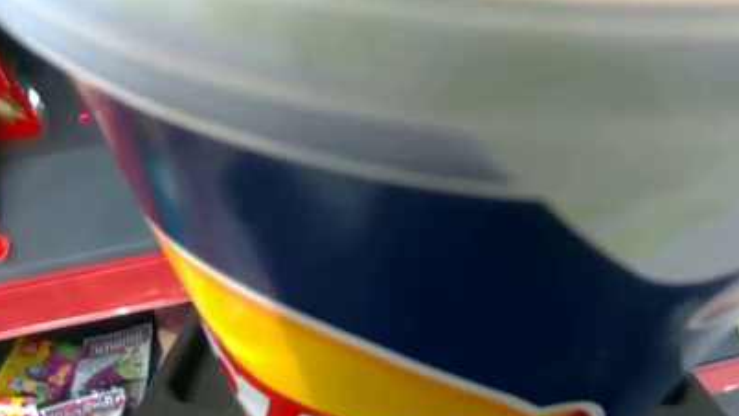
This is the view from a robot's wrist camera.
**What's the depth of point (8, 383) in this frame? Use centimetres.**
around 79.4 cm

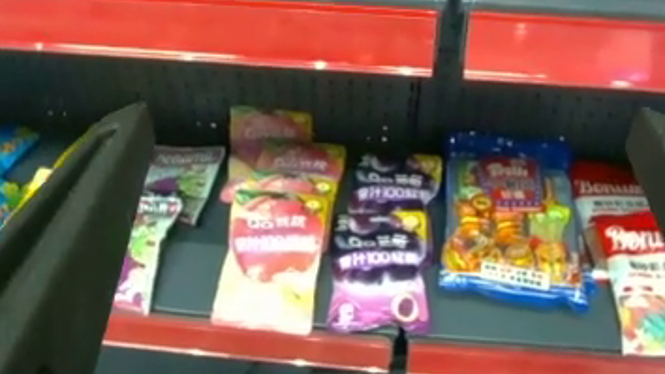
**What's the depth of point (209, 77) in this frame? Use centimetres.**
around 79.0 cm

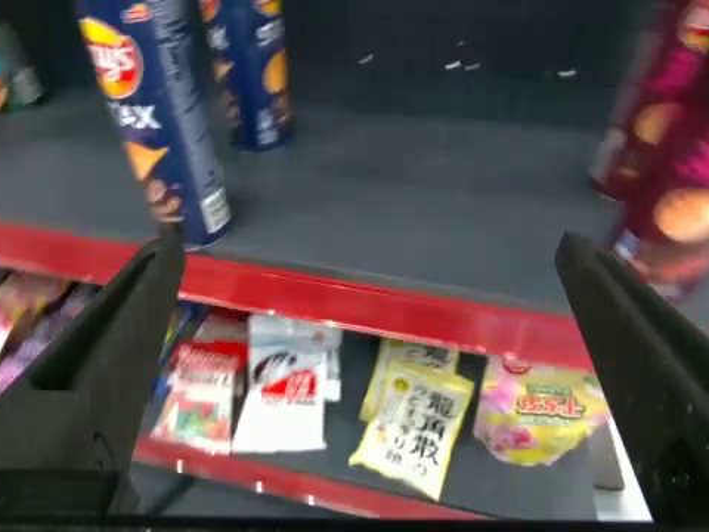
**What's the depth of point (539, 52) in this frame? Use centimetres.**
around 53.4 cm

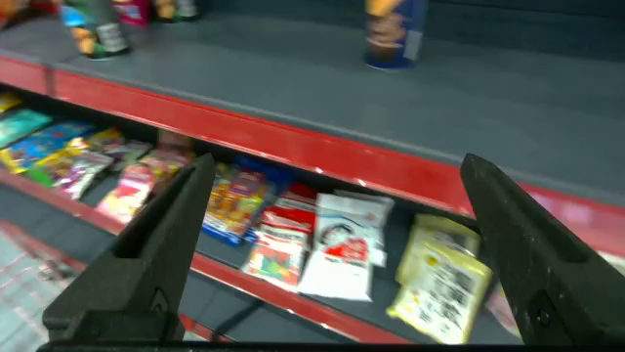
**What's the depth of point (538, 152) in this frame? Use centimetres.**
around 30.1 cm

